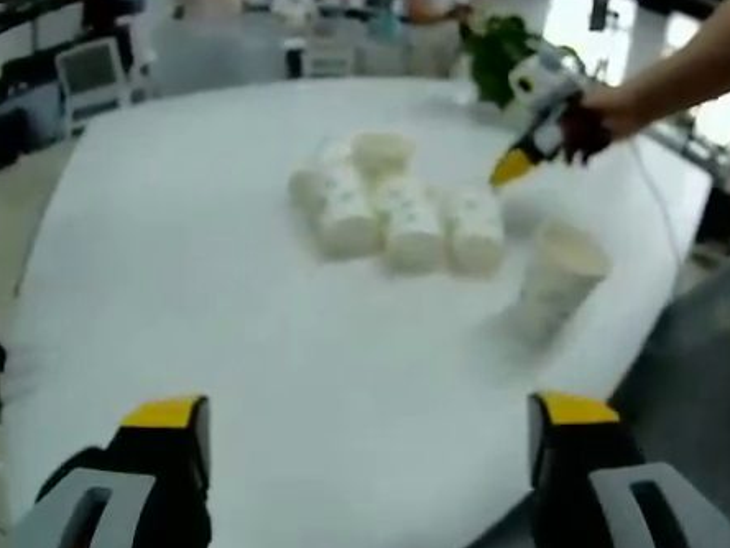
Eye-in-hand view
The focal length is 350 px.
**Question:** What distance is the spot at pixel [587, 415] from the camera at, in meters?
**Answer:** 0.091 meters

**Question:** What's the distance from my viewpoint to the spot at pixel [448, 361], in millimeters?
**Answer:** 266 millimeters

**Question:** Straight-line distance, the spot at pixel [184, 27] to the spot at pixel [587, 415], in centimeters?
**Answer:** 125.3 centimeters

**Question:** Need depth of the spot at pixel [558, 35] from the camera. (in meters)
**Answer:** 3.842 meters

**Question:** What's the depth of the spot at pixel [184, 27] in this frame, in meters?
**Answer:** 0.792 meters

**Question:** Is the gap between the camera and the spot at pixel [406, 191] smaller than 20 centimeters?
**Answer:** No

